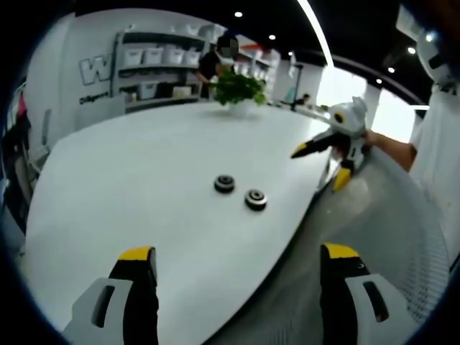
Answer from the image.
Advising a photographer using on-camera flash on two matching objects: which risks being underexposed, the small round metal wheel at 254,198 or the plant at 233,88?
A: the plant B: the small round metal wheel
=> A: the plant
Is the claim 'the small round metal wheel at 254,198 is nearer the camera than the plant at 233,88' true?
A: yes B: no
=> A: yes
